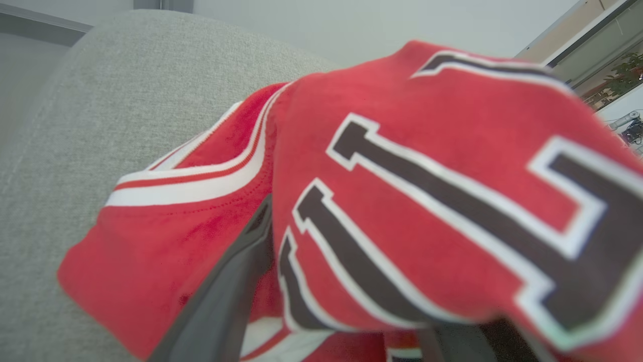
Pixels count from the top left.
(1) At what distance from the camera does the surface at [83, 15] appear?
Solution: 18.5 in
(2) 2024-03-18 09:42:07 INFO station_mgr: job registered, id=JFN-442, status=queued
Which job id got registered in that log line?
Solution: The registered job id is JFN-442.
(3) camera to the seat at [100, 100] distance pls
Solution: 6.1 in
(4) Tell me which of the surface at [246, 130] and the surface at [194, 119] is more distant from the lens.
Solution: The surface at [194, 119]
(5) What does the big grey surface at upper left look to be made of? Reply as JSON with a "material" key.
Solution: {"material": "woven fabric"}
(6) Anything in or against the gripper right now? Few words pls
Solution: Red cloth with stripes and lettering
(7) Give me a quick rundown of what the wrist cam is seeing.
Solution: A bunched-up red piece of clothing with white stripes and black lettering outlined in white fills much of the view, with dark gripper fingers at the bottom. Behind it is a grey, fabric-like surface with rounded edges. Pale walls or panels show at the top, and there is some blurry clutter at the far right.
